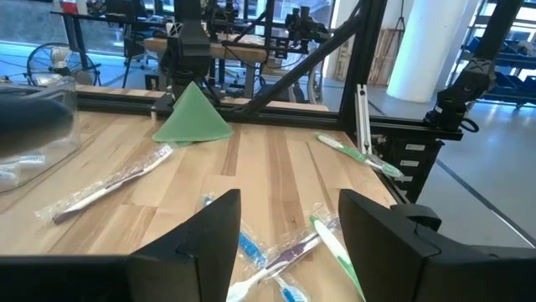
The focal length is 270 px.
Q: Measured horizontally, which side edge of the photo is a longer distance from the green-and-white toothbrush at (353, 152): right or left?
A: Left.
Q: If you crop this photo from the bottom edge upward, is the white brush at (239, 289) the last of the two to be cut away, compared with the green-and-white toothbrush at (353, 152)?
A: No.
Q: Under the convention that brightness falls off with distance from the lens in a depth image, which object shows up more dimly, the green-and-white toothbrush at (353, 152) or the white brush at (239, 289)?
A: The green-and-white toothbrush.
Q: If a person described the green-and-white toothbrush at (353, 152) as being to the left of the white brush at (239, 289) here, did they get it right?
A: No.
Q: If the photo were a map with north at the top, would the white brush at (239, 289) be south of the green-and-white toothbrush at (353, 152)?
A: Yes.
